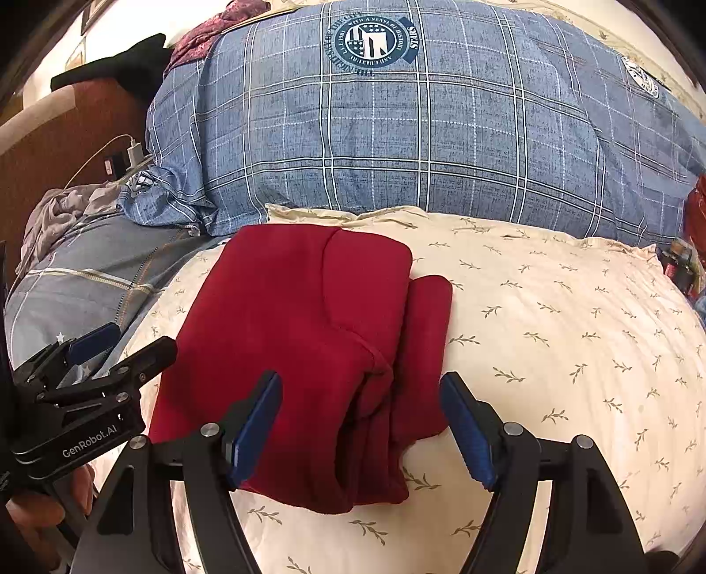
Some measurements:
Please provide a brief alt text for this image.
Grippers beside folded red fabric on patterned bedding
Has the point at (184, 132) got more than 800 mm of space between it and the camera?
No
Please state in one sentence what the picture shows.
The picture shows black grippers with blue pads near a folded dark red cloth item resting on cream fabric with a leafy print.
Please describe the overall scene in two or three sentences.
A folded dark red piece of fabric lies on a cream surface printed with small leafy sprigs, with blue plaid fabric behind it. Black gripper jaws with blue pads extend into the view from the bottom, and part of another gripper, marked "GenRobot.AI", appears at the left with a person's fingers below it. Various other fabrics and a white cable are visible around the edges.
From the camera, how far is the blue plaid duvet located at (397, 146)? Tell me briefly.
Roughly 375 mm from the viewpoint.
